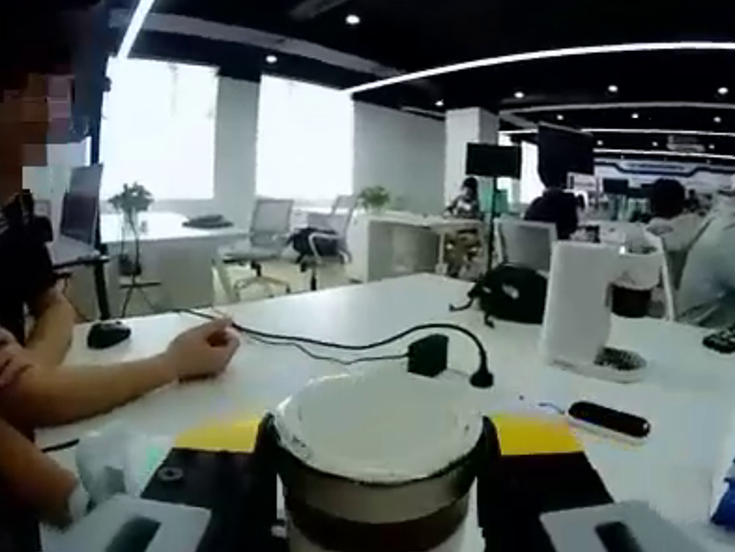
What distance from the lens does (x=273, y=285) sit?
3574mm

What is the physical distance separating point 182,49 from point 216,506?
5379mm

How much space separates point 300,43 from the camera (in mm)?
4272

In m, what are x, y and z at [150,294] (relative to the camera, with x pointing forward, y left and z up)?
(2.686, 1.649, -0.169)

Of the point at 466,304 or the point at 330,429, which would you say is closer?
the point at 330,429

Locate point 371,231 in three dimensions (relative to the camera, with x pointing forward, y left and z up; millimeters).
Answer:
(4139, -41, 472)

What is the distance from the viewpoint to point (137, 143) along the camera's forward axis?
3.884 meters

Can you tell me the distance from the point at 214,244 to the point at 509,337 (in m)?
2.142

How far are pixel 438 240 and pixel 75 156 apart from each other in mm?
4048

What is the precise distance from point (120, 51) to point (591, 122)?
6.954m

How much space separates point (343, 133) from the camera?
5.959m

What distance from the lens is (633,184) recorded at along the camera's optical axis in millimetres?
5014

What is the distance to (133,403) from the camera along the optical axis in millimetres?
447

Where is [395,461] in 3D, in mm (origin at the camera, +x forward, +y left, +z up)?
(86, -6, -44)

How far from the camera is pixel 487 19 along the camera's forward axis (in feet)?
11.091

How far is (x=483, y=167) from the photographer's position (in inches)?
159.62

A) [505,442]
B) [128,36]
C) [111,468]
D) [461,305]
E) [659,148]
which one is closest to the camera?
[505,442]

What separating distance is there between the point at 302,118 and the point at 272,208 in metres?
2.357

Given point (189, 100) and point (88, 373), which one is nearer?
point (88, 373)

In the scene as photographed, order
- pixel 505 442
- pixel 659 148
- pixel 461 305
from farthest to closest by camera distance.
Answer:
pixel 659 148 → pixel 461 305 → pixel 505 442

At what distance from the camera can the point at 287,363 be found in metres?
0.633

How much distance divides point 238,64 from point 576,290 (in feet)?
17.766
